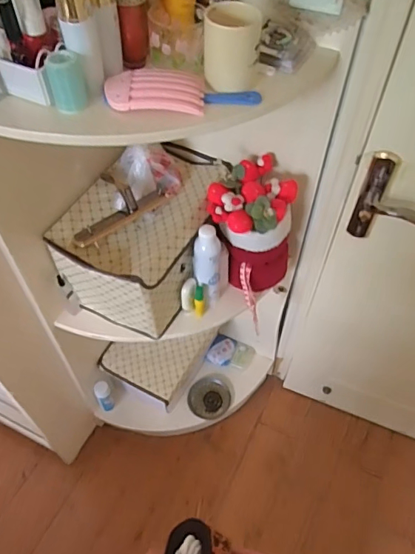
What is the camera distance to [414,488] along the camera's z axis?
1.550 meters

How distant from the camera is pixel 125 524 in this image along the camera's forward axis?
1.478 meters

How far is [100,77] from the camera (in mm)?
676

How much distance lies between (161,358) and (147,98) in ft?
2.932

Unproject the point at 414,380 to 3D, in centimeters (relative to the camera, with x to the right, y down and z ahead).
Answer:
(69.0, 34.4, 150.5)

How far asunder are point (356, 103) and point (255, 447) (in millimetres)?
1192

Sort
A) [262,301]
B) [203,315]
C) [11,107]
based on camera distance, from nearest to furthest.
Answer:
1. [11,107]
2. [203,315]
3. [262,301]

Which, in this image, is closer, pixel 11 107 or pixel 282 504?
pixel 11 107

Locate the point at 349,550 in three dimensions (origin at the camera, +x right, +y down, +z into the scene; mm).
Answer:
(452, 871, 1430)

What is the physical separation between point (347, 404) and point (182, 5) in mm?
1392

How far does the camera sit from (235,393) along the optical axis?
1.590 m

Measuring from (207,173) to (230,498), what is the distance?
106.7cm

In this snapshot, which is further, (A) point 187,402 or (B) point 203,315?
(A) point 187,402

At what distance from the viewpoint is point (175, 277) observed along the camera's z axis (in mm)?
1011

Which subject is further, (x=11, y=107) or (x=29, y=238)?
(x=29, y=238)

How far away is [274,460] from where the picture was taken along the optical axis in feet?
5.188

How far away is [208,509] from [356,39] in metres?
1.374

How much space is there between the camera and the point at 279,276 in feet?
3.667

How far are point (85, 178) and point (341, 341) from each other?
3.212ft

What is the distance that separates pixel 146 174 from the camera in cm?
99.1

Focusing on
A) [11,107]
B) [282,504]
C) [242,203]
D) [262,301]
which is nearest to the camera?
[11,107]

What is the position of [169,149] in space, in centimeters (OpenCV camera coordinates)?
(-8.8, -29.9, 110.1)

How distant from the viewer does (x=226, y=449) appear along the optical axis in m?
1.592
